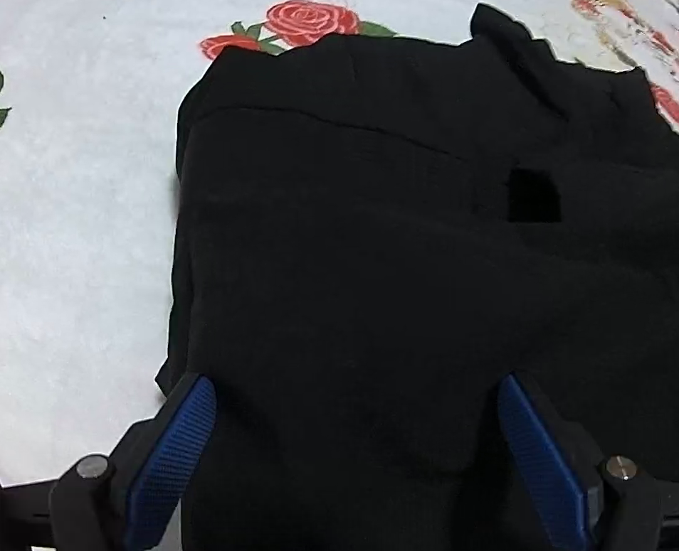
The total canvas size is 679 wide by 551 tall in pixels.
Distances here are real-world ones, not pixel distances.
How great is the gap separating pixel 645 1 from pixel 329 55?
1.130 meters

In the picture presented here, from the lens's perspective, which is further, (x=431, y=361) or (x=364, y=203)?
(x=364, y=203)

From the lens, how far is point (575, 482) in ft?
0.224

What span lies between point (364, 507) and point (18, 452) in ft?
0.526

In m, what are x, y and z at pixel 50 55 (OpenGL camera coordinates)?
(-0.233, 0.172, -0.259)

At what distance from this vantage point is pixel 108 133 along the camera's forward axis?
240mm

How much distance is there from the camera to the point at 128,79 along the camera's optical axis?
265 millimetres

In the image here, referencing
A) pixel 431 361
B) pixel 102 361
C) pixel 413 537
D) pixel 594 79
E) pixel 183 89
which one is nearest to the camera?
pixel 413 537

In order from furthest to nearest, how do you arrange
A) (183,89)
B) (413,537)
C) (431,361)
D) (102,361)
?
1. (183,89)
2. (102,361)
3. (431,361)
4. (413,537)

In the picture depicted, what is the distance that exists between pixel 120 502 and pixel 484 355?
111mm

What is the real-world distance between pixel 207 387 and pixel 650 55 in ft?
2.798

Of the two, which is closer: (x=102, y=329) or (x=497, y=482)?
(x=497, y=482)

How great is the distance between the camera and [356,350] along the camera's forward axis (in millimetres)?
131

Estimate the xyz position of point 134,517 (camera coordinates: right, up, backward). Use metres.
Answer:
(-0.037, -0.044, -0.064)

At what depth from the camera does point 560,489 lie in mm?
72

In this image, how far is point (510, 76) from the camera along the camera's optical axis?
289 millimetres

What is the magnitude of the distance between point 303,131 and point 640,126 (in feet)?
1.056

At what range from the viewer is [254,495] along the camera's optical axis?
115 millimetres

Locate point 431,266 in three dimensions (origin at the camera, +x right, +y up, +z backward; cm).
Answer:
(3.1, 0.3, -14.7)

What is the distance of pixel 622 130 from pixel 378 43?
0.222 meters

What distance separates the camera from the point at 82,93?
0.250 metres

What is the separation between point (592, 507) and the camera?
62 mm

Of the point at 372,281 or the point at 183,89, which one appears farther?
the point at 183,89
